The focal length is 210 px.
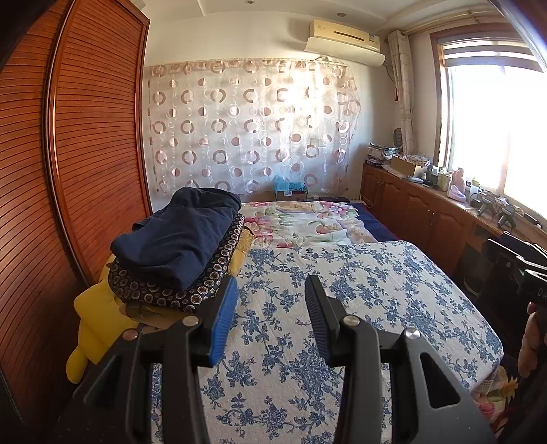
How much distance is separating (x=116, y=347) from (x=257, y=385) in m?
0.233

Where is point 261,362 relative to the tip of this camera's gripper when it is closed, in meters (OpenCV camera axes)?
(-0.015, 0.156, 0.121)

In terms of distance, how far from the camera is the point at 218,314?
82 millimetres

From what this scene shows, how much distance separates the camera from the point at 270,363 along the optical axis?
0.250m

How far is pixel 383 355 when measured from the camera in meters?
0.062

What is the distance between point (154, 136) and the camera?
179.2 cm

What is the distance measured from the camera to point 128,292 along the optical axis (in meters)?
0.262

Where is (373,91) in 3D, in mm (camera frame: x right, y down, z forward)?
(1168, -1559, 1837)

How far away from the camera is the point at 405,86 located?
1.476m

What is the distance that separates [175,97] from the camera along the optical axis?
65.23 inches

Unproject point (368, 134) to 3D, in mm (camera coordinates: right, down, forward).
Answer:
(1101, -1067, 2058)

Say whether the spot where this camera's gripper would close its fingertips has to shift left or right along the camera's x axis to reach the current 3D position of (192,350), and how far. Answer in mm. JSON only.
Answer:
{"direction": "left", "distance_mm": 29}

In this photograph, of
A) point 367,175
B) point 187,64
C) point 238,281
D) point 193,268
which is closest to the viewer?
point 193,268

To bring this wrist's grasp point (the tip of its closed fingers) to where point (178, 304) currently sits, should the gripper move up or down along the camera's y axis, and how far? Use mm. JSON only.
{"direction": "down", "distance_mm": 71}

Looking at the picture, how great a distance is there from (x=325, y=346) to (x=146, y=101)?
2.439 meters

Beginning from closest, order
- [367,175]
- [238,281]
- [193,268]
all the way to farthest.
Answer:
1. [193,268]
2. [238,281]
3. [367,175]

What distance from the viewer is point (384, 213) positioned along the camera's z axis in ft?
6.282

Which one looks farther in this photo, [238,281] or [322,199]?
[322,199]

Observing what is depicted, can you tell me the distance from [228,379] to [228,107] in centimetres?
212.1

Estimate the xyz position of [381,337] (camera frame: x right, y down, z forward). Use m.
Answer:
(0.044, 0.044, 0.068)

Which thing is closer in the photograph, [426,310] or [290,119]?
[426,310]

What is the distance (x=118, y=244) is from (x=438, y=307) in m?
0.600

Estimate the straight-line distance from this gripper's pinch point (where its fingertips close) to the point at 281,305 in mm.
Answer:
251

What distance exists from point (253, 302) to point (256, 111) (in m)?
1.964

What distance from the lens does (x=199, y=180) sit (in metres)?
2.077

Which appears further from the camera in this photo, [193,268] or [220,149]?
[220,149]

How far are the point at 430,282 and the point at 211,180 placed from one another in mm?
2077
